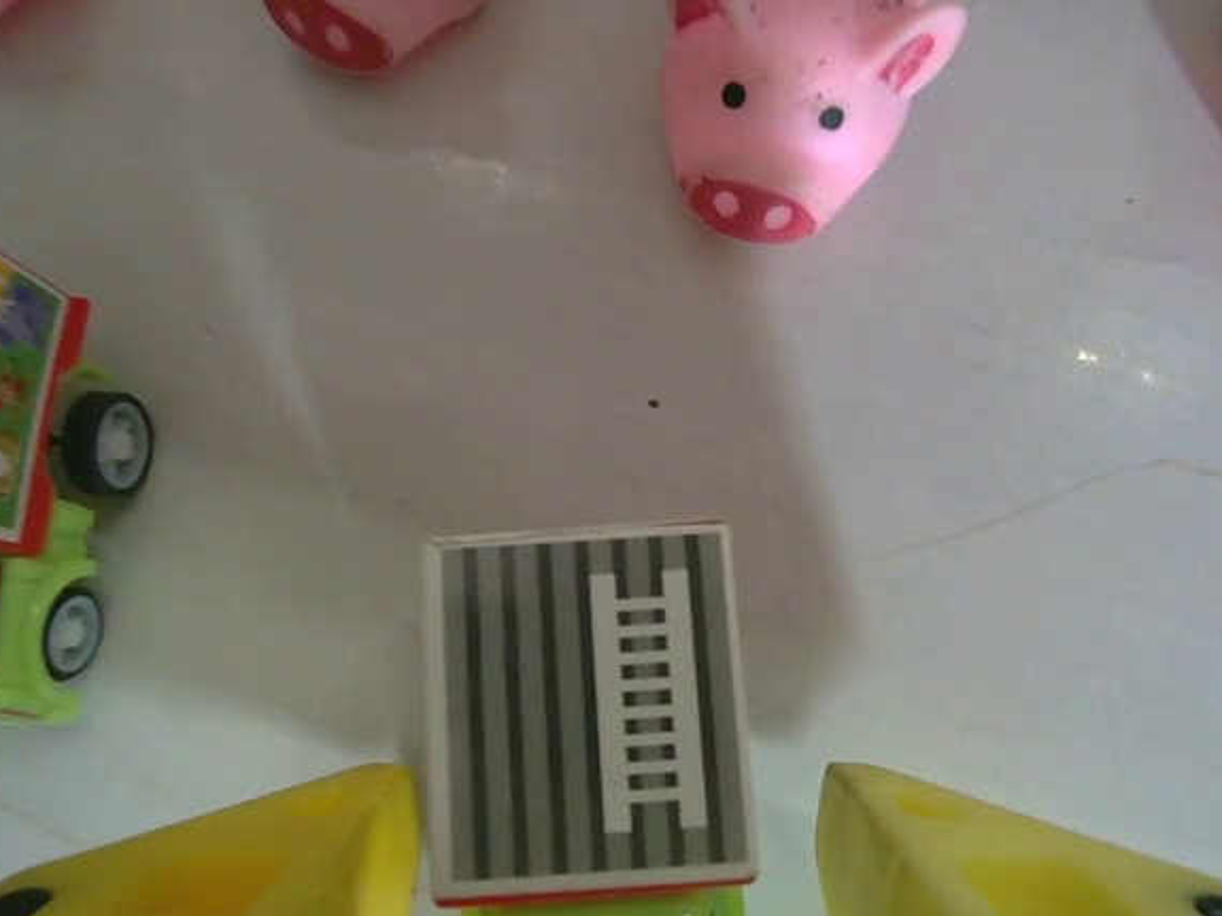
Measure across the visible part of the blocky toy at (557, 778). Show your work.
Actual size ~ 2.5 cm
Edge pixels: (428, 786), (749, 767)
Size in pixels = sqrt((749 - 428)**2 + (786 - 767)**2) = 322 px
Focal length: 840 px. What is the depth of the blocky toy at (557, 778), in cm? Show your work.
Distance = focal length * actual size / size in pixels = 840 * 2.5 / 322 = 6.5 cm
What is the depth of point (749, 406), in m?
0.11
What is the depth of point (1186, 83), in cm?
11.8
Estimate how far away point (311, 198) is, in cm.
11.5
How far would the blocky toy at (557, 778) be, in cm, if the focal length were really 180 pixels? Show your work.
Distance = focal length * actual size / size in pixels = 180 * 2.5 / 322 = 1.4 cm
